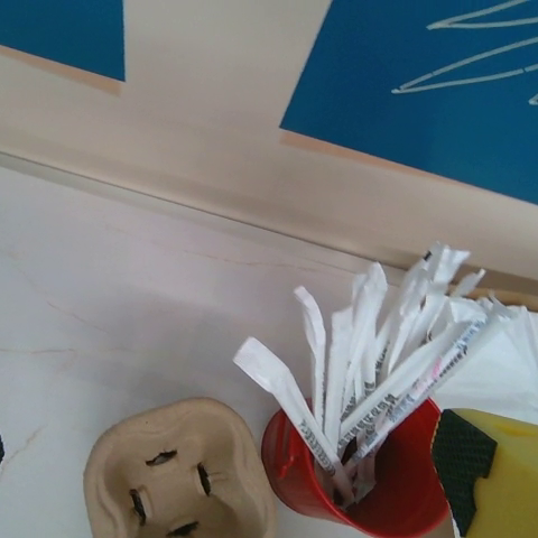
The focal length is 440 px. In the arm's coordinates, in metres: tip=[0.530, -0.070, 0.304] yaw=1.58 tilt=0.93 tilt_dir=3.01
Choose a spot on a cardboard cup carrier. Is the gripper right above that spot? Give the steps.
Cardboard cup carrier: pixel (178, 476)
Where the gripper would land: (154, 472)
Offset right in the image ≈ 0.017 m
Offset up in the image ≈ -0.003 m
Image right, in the arm's axes = (cos(yaw), sin(yaw)) = (cos(1.58), sin(1.58)) = (-0.009, 1.000)
Image up, in the arm's axes = (-sin(yaw), cos(yaw)) = (-1.000, -0.009)
Move = offset right · image right + offset up · image up = 0.017 · (-0.009, 1.000) + (-0.003) · (-1.000, -0.009) = (0.003, 0.017) m
New position = tip + move = (0.530, -0.070) + (0.003, 0.017) = (0.533, -0.053) m
Distance to move = √(0.003² + 0.017²) = 0.017 m
Lined up (within 0.02 m)? 0.017 < 0.02, so yes
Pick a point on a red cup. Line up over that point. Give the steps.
Red cup: pixel (397, 483)
Where the gripper would land: (154, 472)
Offset right in the image ≈ 0.171 m
Offset up in the image ≈ -0.008 m
Image right, in the arm's axes = (cos(yaw), sin(yaw)) = (cos(1.58), sin(1.58)) = (-0.009, 1.000)
Image up, in the arm's axes = (-sin(yaw), cos(yaw)) = (-1.000, -0.009)
Move = offset right · image right + offset up · image up = 0.171 · (-0.009, 1.000) + (-0.008) · (-1.000, -0.009) = (0.006, 0.171) m
New position = tip + move = (0.530, -0.070) + (0.006, 0.171) = (0.536, 0.101) m
Distance to move = √(0.006² + 0.171²) = 0.171 m
Lined up before moving (within 0.02 m)? 0.171 ≥ 0.02, so no
